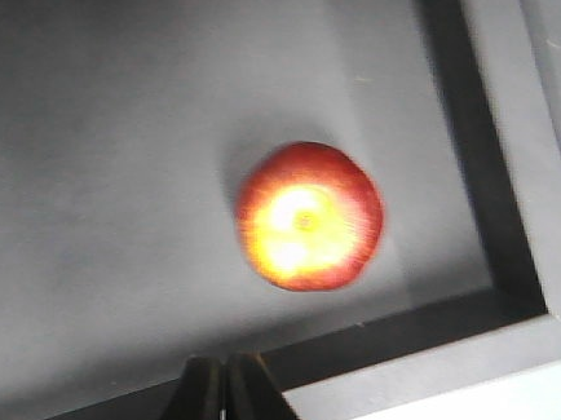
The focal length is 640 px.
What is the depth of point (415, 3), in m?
0.314
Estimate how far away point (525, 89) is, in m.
0.258
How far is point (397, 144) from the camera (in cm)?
34.4
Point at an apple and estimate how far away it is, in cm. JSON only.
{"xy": [310, 208], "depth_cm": 28.7}
